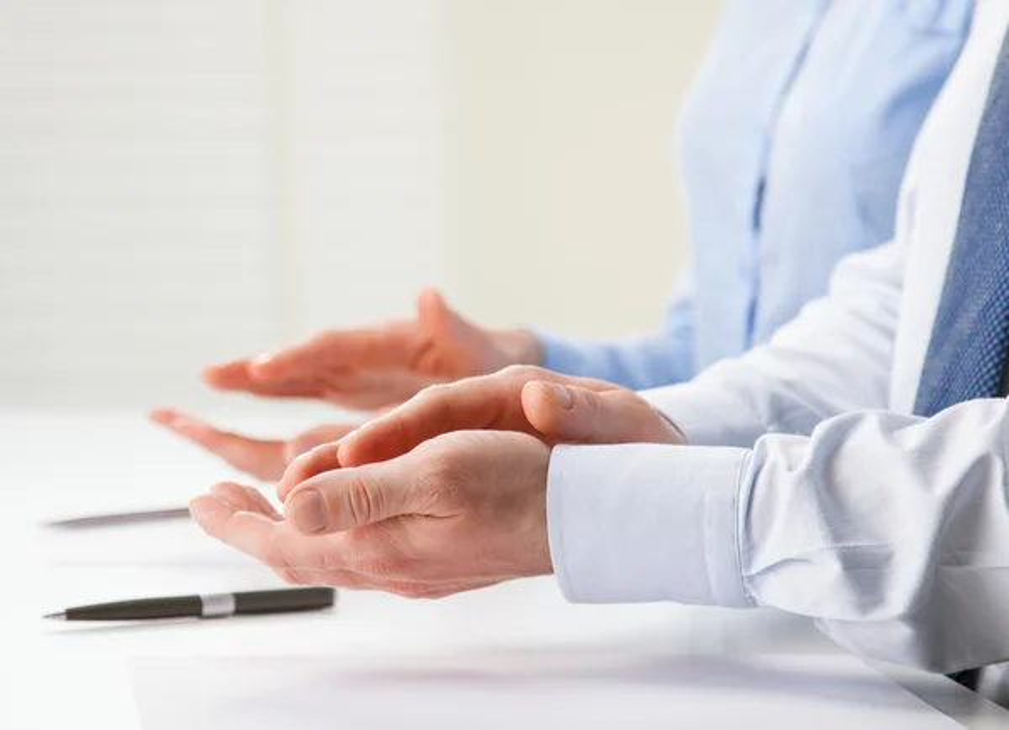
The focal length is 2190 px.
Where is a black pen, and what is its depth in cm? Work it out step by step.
Position in the image: (206, 606)
Edge pixels: (44, 616), (333, 596)
Size in the image = √((333 - 44)² + (616 - 596)²) = 290 px
Real size ≈ 12.1 cm
Distance from the camera = focal length · real size / size in the image = 2190 · 12.1 / 290 = 91.4 cm
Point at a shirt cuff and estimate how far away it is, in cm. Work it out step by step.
Position in the image: (646, 523)
Edge pixels: (547, 508), (737, 537)
Size in the image = √((737 - 547)² + (537 - 508)²) = 192 px
Real size ≈ 7.5 cm
Distance from the camera = focal length · real size / size in the image = 2190 · 7.5 / 192 = 85.5 cm
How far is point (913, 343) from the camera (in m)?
1.048
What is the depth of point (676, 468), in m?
0.861
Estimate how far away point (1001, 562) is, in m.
0.815
